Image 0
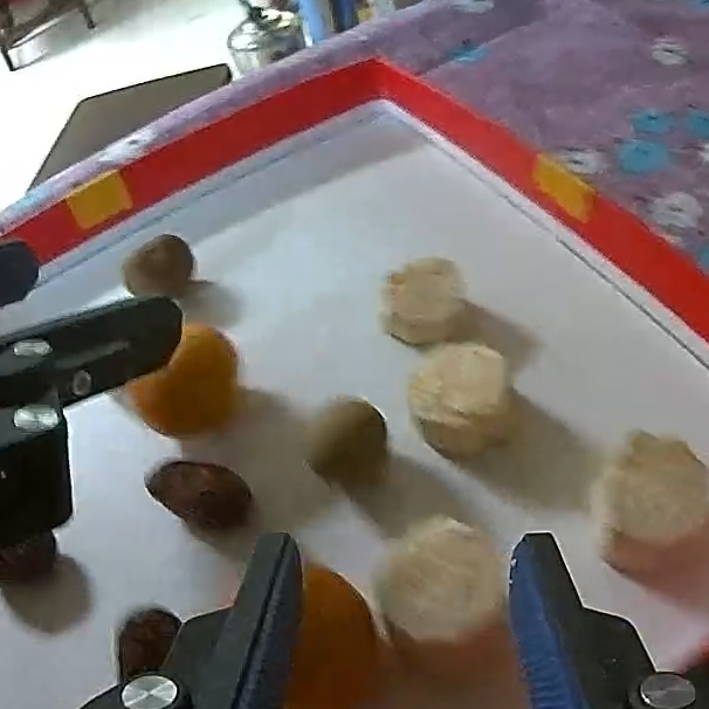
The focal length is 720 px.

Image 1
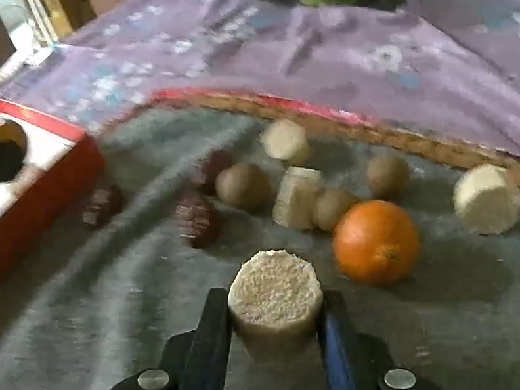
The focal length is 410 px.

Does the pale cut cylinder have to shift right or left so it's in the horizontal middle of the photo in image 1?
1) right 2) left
2) left

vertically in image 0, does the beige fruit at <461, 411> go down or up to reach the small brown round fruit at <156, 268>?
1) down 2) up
2) up

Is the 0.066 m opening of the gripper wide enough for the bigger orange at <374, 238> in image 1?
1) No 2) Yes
2) Yes

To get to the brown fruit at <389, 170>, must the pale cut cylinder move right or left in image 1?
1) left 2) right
1) left

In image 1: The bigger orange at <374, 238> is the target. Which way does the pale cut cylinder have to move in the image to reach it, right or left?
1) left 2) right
1) left

